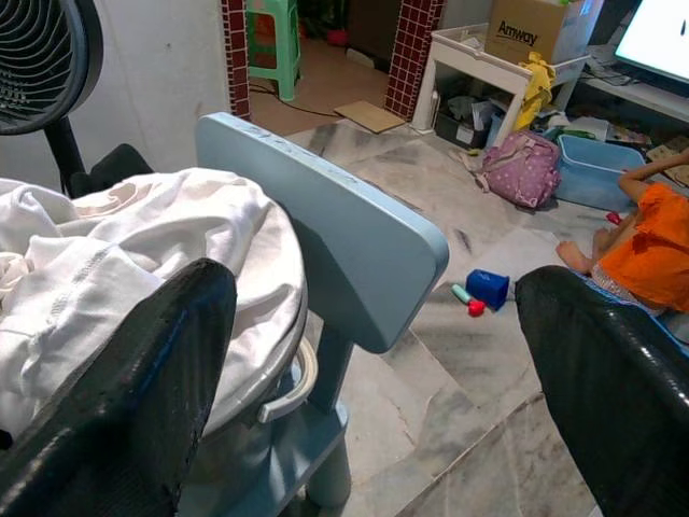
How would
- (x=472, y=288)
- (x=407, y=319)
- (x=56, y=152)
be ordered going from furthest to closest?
(x=472, y=288)
(x=56, y=152)
(x=407, y=319)

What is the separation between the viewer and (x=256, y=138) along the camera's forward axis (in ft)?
1.684

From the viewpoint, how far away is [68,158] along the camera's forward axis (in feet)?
2.569

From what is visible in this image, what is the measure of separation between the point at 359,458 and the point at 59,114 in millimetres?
825

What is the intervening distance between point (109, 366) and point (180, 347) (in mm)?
11

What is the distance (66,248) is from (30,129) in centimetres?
38.2

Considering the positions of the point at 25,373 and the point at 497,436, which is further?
the point at 497,436

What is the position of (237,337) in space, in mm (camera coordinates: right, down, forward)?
(-93, 73, 378)

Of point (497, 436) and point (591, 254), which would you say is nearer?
point (497, 436)

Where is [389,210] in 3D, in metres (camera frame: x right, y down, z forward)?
(0.044, -0.042, 0.433)

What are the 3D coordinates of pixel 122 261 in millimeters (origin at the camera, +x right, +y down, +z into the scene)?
(-169, 6, 331)

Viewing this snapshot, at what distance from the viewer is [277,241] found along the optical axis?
0.433 metres

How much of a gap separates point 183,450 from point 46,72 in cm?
68.8

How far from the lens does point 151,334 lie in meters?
0.067

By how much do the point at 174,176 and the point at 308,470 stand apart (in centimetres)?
43.7

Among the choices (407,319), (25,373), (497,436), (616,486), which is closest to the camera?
(616,486)

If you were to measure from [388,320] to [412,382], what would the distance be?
2.090 feet

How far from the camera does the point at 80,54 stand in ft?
1.915

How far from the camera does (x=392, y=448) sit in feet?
3.114

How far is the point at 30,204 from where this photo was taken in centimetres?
39.5

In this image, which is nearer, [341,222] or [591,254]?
[341,222]

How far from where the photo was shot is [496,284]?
4.049 ft

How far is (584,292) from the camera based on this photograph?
0.265 feet
